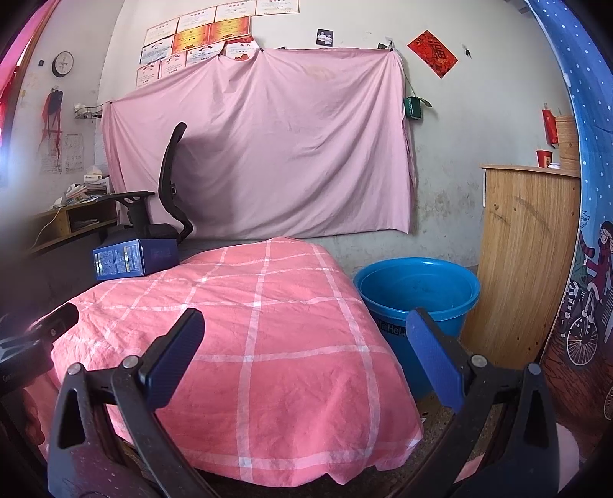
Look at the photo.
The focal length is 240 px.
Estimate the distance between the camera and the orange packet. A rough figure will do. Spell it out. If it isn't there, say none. none
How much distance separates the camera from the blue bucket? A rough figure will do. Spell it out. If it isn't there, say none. Fifty-three centimetres.
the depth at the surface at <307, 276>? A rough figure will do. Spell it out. Thirty-five centimetres.
